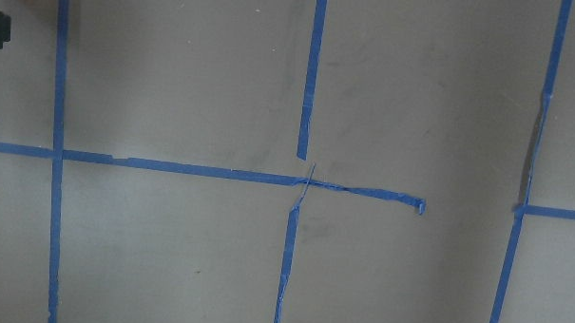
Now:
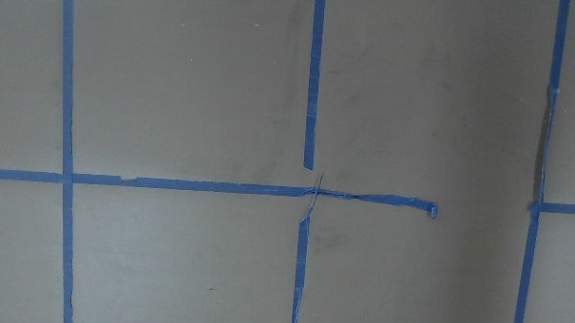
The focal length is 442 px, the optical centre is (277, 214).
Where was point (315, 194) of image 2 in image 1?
[306, 184]
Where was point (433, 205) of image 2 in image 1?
[421, 202]
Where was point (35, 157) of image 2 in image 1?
[25, 130]
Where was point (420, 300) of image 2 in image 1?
[402, 293]
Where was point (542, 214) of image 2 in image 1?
[525, 216]
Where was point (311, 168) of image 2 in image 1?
[304, 158]
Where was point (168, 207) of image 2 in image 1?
[159, 189]
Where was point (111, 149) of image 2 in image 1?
[104, 127]
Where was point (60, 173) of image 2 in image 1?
[50, 148]
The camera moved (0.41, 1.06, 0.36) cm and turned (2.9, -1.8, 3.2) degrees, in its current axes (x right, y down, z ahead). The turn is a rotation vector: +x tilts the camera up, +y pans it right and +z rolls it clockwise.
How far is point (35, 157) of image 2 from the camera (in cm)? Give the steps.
In image 1: (25, 130)
Lens distortion: small
Corrected for the turn = (25, 130) rotated by (-2.9, 1.8, -3.2) degrees = (41, 168)
Disparity in y = 168 - 157 = 11 px
Pixels from centre = 168 - 214 = -46 px
Depth = (focal length * move down - pixels from centre * move ahead) / disparity = (442 * 1.06 - (-46) * 0.36) / 11 = (468.52 - (-16.56)) / 11 = 485.08 / 11 = 44.1 cm
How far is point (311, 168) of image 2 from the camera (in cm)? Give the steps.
In image 1: (304, 158)
Lens distortion: small
Corrected for the turn = (304, 158) rotated by (-2.9, 1.8, -3.2) degrees = (315, 179)
Disparity in y = 179 - 168 = 11 px
Pixels from centre = 179 - 214 = -35 px
Depth = (focal length * move down - pixels from centre * move ahead) / disparity = (442 * 1.06 - (-35) * 0.36) / 11 = (468.52 - (-12.6)) / 11 = 481.12 / 11 = 43.7 cm
